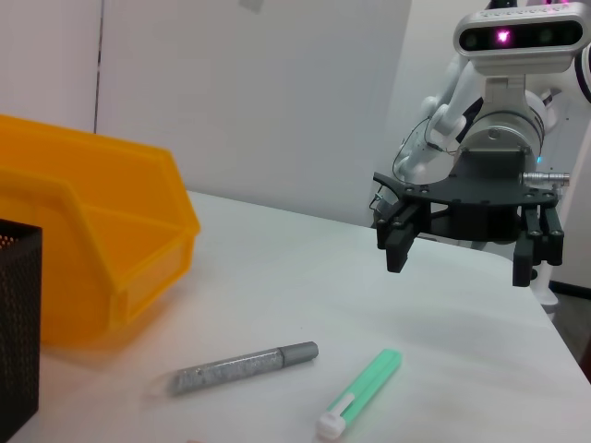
Which is nearest the camera out of the spot at (176, 102) and the art knife at (360, 392)?
=> art knife at (360, 392)
Which is nearest the camera out of the spot at (221, 116) and the yellow bin at (93, 241)?
=> yellow bin at (93, 241)
Which is nearest the camera out of the spot at (38, 398) and the spot at (141, 277)?
=> spot at (38, 398)
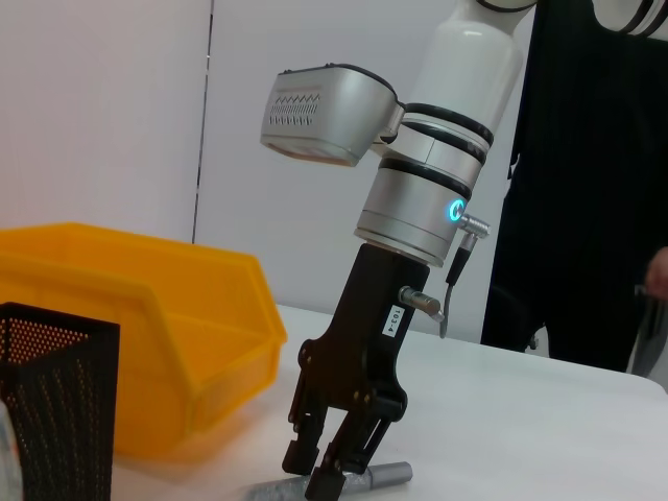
Which is nearest the camera out of the knife at (380, 477) and the spot at (49, 466)?
=> spot at (49, 466)
Which is nearest the camera out of the bin at (157, 314) and the spot at (74, 233)?
=> bin at (157, 314)
Which is nearest the camera out of the spot at (65, 92) and the spot at (566, 457)?
=> spot at (566, 457)
